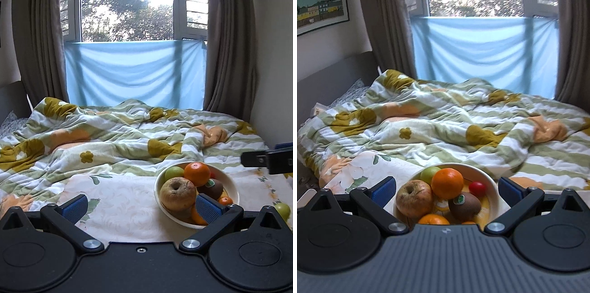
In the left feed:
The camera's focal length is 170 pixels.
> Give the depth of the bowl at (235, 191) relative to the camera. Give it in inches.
13.3 inches.
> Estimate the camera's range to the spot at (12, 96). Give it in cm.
106.9 centimeters.
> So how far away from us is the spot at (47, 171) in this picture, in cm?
71.1 centimeters.
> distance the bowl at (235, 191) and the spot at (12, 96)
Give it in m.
1.645 meters.
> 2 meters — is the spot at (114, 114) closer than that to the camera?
Yes.
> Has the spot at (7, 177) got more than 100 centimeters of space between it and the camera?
No.
